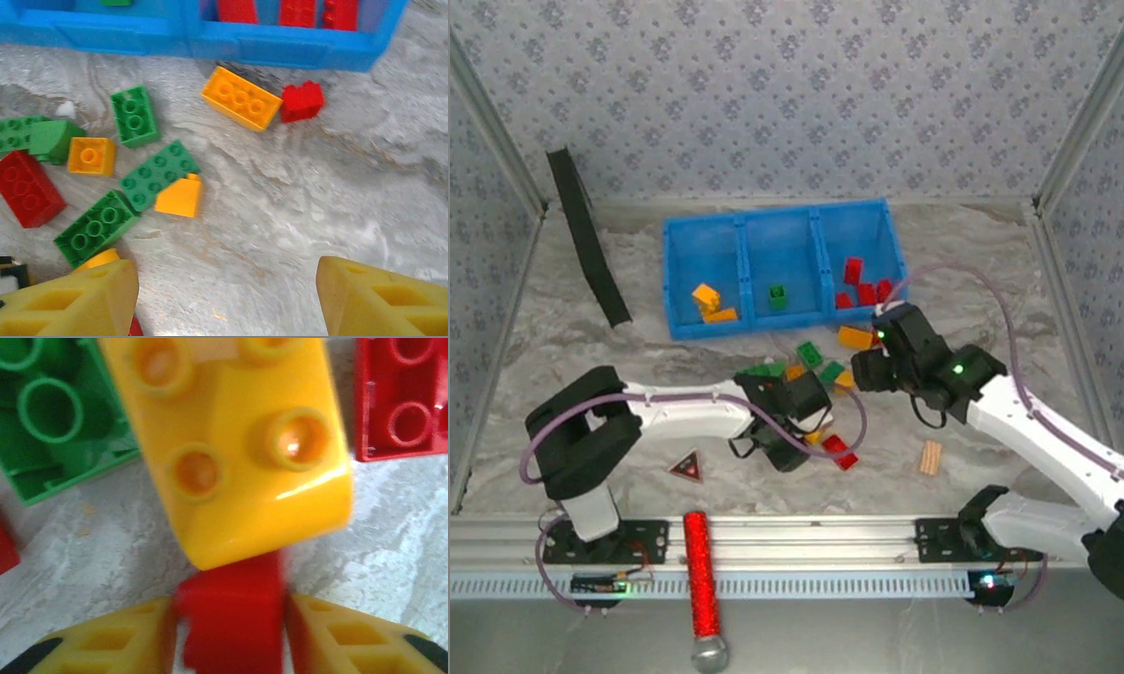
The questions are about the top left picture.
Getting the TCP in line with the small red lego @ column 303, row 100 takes 6.3 cm to the right and 2.7 cm up.
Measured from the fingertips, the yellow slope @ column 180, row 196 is 12.6 cm away.
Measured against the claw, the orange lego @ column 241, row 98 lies right.
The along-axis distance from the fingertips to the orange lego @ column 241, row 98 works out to 17.2 cm.
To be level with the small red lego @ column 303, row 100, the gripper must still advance 15.5 cm.
